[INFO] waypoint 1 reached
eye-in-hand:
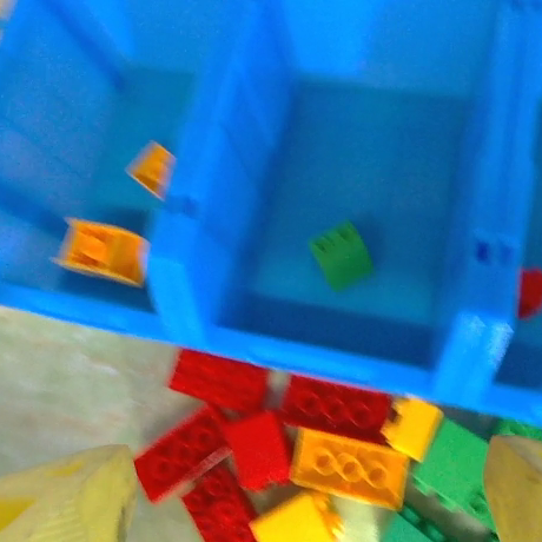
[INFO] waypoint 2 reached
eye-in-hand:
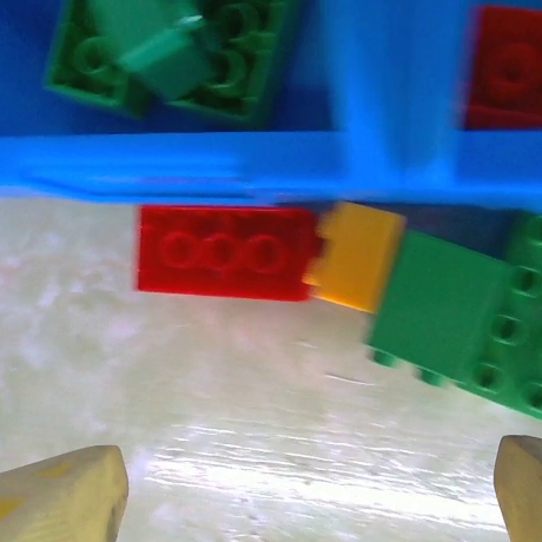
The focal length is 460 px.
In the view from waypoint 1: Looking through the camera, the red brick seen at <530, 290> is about 272 millimetres away.
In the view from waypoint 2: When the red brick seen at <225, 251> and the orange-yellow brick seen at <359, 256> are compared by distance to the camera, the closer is the orange-yellow brick.
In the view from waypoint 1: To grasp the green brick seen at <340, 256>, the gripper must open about 33 millimetres.
